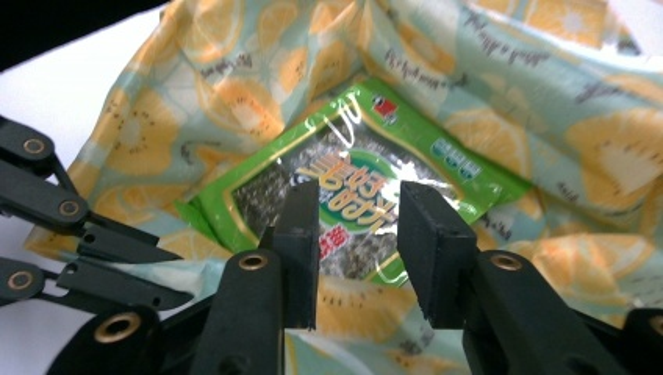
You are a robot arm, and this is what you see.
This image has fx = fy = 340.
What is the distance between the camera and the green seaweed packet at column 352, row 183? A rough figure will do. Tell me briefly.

180 millimeters from the camera.

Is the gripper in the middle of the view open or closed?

It is open.

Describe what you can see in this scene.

A shiny packet lies on a crumpled cloth printed with fruit, on top of a white surface. Black gripper fingers reach in from the bottom of the view, and more black jointed parts show at the left.

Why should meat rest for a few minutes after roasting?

Resting helps the meat hold on to its juices when it is cut.

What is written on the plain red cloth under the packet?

The cloth isn't plain red; it is pale blue-green with a yellow-orange fruit print and some dark lettering.

